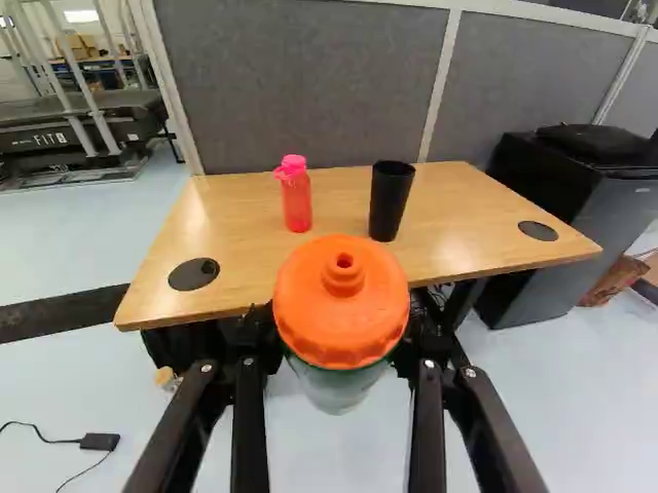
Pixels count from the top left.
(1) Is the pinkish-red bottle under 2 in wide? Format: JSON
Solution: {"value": false}
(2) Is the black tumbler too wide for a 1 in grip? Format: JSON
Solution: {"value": true}
